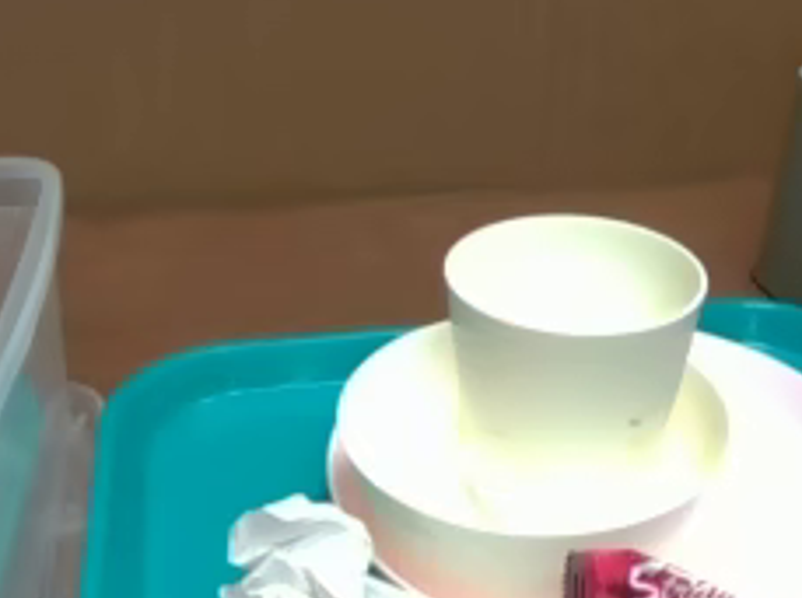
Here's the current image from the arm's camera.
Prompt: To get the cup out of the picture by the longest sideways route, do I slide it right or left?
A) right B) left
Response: B) left

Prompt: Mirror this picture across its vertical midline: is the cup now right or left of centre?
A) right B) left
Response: B) left

